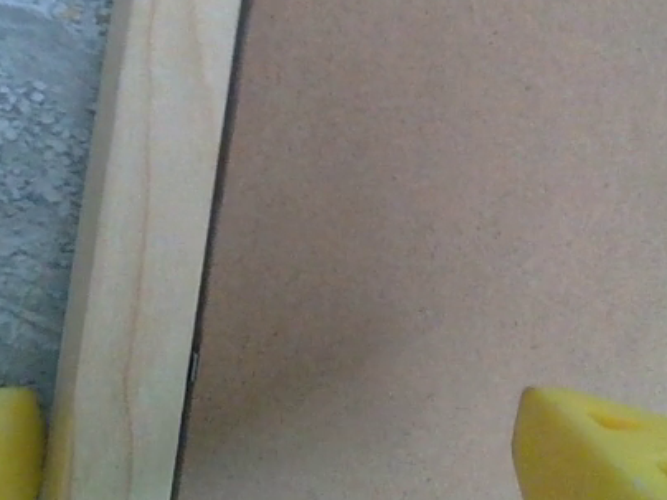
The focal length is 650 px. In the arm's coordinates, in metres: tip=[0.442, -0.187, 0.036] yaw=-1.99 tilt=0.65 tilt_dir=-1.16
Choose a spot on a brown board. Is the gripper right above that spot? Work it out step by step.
Brown board: pixel (506, 175)
Going straight down, the gripper lands at: (239, 400)
Offset right in the picture ≈ 0.056 m
Offset up in the picture ≈ 0.036 m
Picture right, in the arm's axes = (cos(yaw), sin(yaw)) = (cos(-1.99), sin(-1.99)) = (-0.407, -0.913)
Picture up, in the arm's axes = (-sin(yaw), cos(yaw)) = (0.913, -0.407)
Move = offset right * picture right + offset up * picture up = 0.056 * (-0.407, -0.913) + 0.036 * (0.913, -0.407) = (0.010, -0.066) m
New position = tip + move = (0.442, -0.187) + (0.010, -0.066) = (0.452, -0.253) m
Length of the move = sqrt(0.010^2 + (-0.066)^2) = 0.067 m
Lined up (within 0.02 m)? 0.067 >= 0.02, so no
